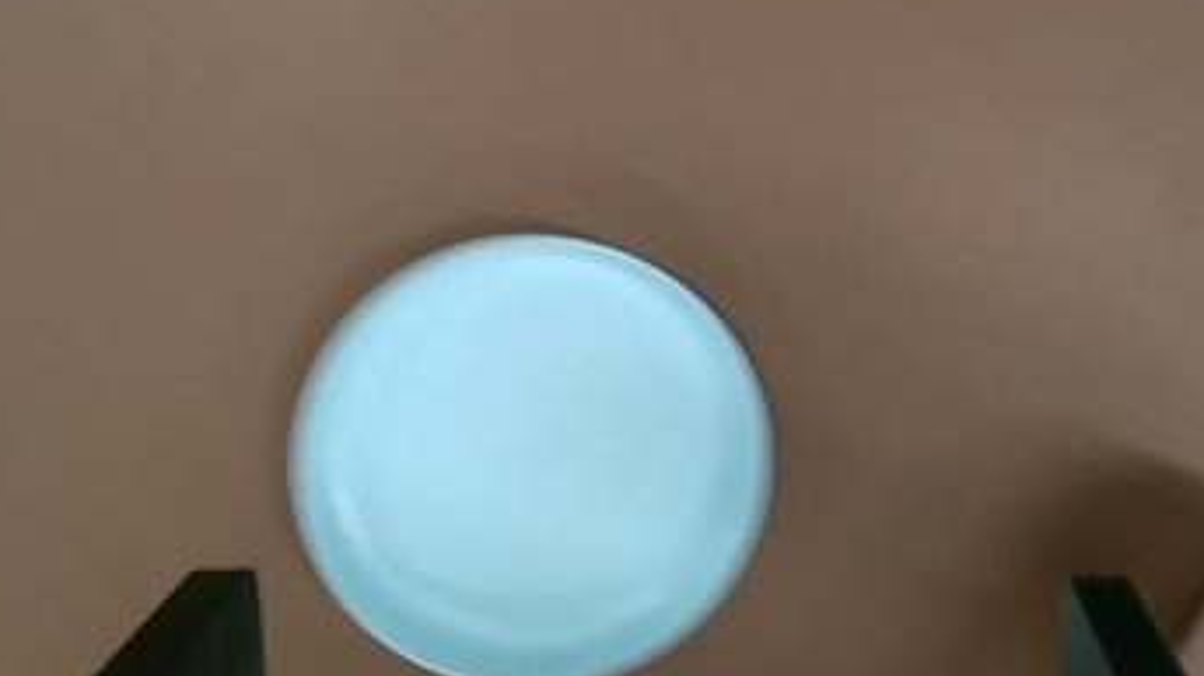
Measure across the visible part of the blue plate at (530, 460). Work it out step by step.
Real size ≈ 19.3 cm
Edge pixels: (288, 464), (771, 464)
Size in pixels = 771 - 288 = 483 px
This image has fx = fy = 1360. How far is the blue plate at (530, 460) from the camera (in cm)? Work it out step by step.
Depth = focal length · real size / size in pixels = 1360 · 19.3 / 483 = 54.3 cm
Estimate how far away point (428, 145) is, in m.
0.545
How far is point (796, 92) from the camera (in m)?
0.568
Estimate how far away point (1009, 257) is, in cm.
58.9
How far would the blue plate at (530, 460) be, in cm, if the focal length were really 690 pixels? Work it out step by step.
Depth = focal length · real size / size in pixels = 690 · 19.3 / 483 = 27.6 cm
